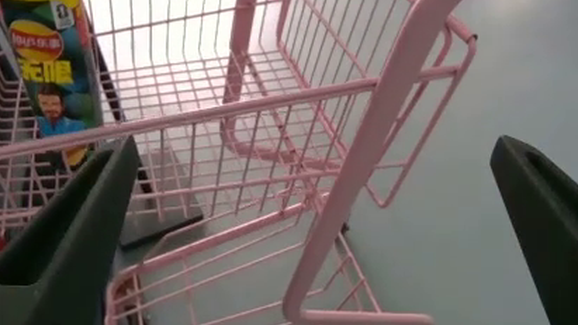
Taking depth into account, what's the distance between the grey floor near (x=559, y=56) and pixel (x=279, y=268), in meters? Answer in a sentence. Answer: Between the grey floor near (x=559, y=56) and pixel (x=279, y=268), the distance is 1.393m.
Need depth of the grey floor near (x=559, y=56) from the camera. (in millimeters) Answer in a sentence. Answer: The depth of the grey floor near (x=559, y=56) is 1749mm.
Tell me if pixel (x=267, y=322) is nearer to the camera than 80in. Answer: Yes.
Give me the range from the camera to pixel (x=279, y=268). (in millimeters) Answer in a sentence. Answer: Measured from the camera, pixel (x=279, y=268) is 1050mm away.
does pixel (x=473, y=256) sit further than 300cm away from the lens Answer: No.
